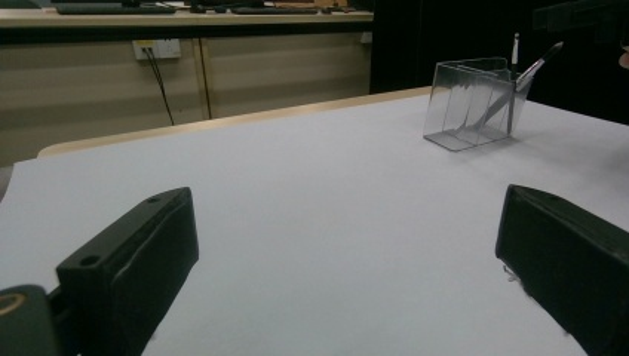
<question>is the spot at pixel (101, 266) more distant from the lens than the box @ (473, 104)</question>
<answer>No</answer>
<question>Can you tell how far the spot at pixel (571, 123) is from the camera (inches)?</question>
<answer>19.8 inches</answer>
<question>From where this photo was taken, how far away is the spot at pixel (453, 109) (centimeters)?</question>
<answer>39.6 centimeters</answer>
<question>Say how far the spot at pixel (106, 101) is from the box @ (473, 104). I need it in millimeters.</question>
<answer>1359 millimeters</answer>
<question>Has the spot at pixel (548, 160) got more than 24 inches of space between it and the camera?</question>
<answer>No</answer>
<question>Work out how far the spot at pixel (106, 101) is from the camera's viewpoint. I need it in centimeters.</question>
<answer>126.1 centimeters</answer>
